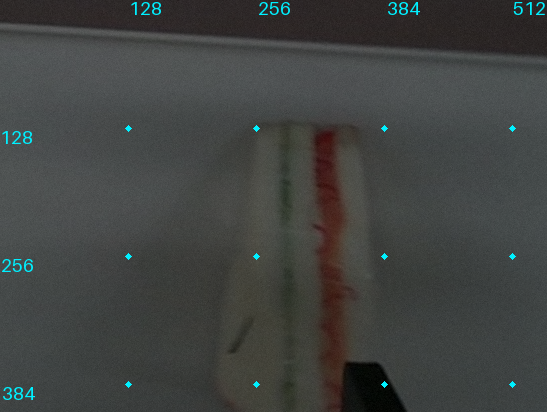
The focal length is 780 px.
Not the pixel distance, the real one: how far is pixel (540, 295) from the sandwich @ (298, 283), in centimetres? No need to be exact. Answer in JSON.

{"estimate_cm": 15}

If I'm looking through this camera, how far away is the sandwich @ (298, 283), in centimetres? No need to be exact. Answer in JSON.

{"estimate_cm": 34}

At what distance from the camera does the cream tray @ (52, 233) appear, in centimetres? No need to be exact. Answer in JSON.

{"estimate_cm": 38}

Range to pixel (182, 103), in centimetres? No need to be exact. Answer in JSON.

{"estimate_cm": 37}

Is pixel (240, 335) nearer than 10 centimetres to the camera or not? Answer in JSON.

{"estimate": false}

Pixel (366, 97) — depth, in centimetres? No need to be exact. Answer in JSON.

{"estimate_cm": 38}

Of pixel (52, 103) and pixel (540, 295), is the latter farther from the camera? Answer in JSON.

{"estimate": true}

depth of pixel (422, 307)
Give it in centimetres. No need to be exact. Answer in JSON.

{"estimate_cm": 41}

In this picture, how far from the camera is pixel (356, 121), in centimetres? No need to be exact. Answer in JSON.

{"estimate_cm": 38}

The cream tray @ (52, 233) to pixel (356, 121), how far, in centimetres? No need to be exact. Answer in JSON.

{"estimate_cm": 16}

